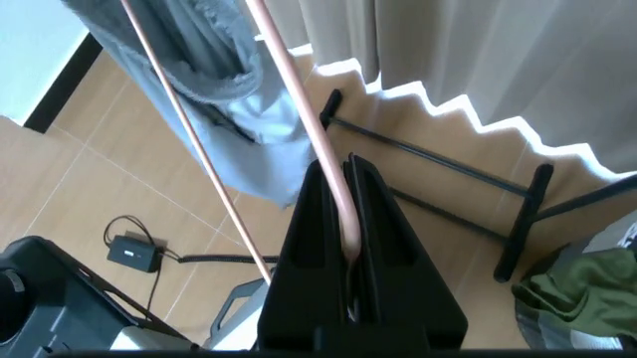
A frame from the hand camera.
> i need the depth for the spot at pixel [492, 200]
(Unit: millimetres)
It's roughly 970 mm from the lens.
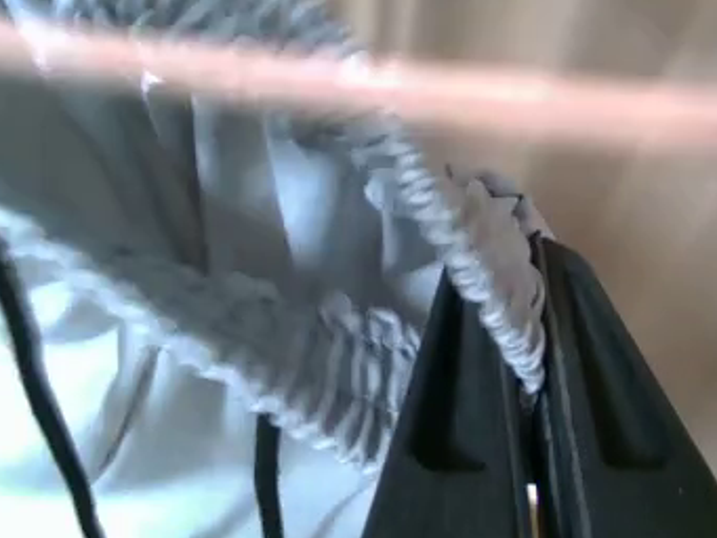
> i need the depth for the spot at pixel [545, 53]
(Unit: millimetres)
It's roughly 553 mm from the lens.
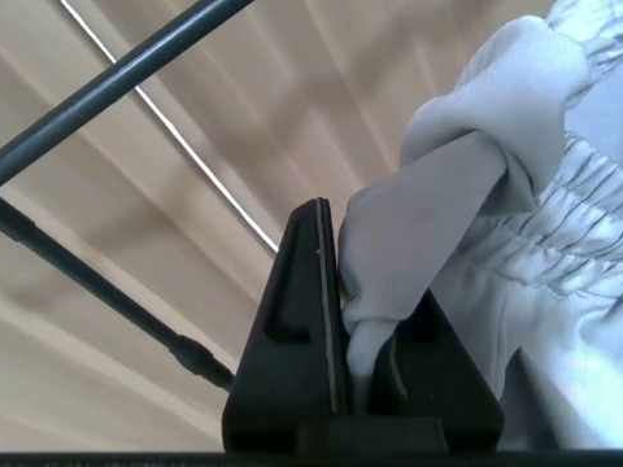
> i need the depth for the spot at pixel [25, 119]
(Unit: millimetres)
It's roughly 484 mm from the lens.
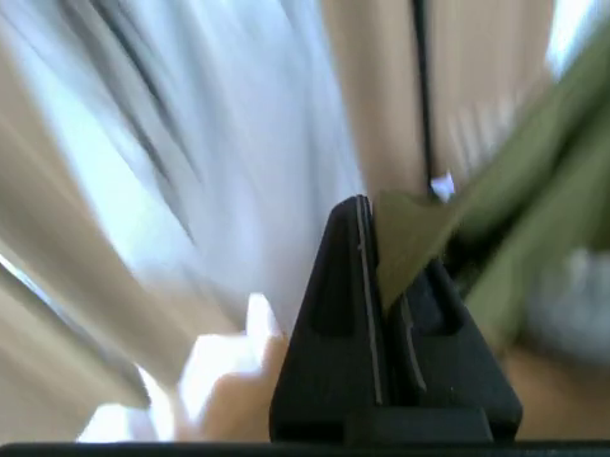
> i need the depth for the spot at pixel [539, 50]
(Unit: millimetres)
It's roughly 927 mm from the lens.
